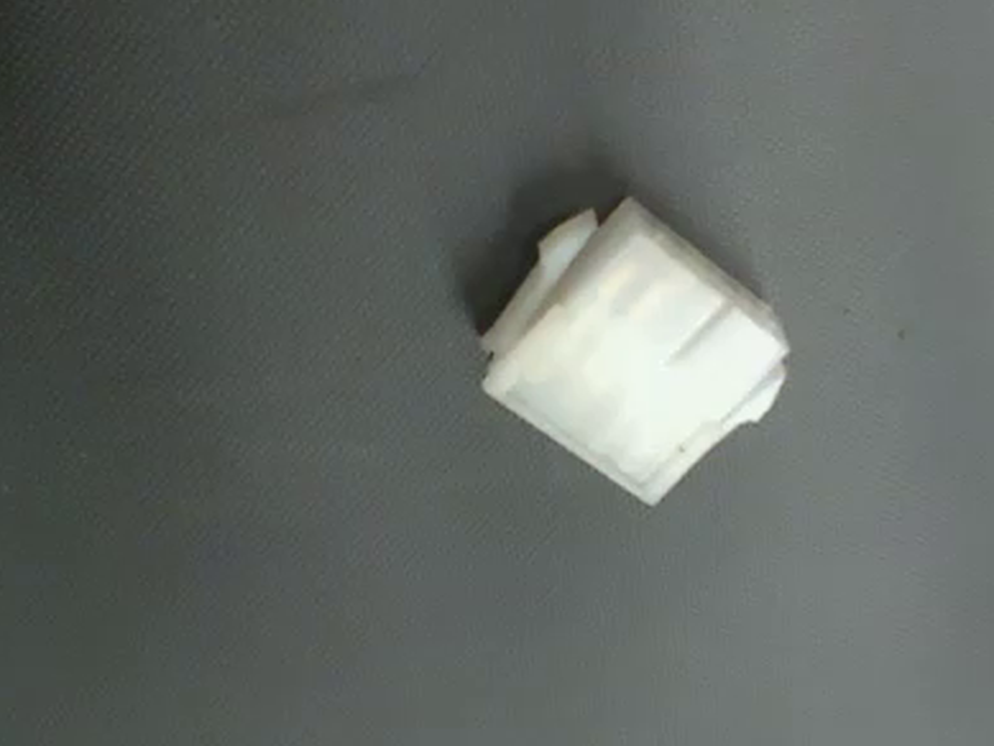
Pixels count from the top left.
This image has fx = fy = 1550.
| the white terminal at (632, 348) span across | 3.0 cm |
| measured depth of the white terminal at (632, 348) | 16.7 cm |
